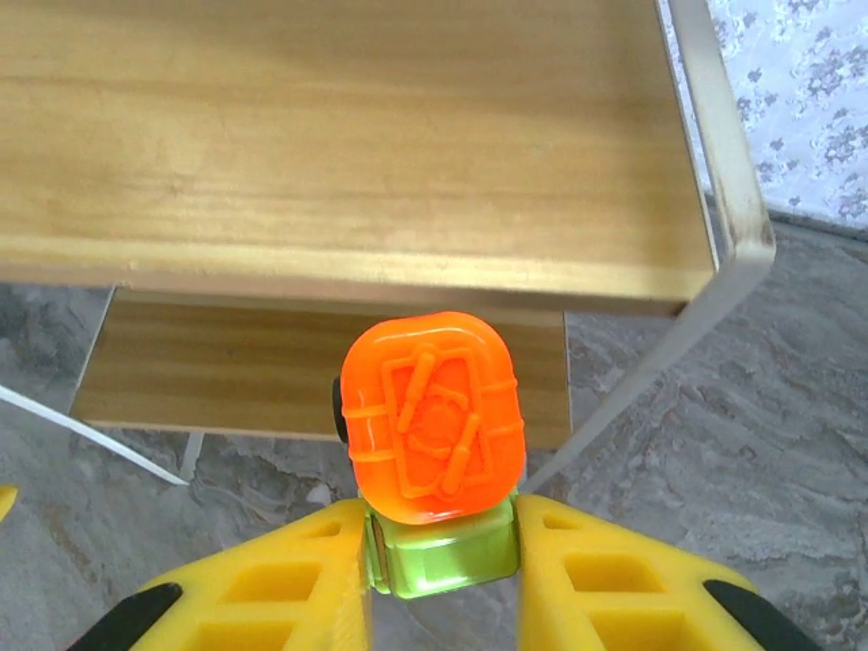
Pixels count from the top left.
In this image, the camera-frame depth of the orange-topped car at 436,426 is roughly 7.7 centimetres.
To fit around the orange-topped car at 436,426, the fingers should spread 2.5 centimetres.
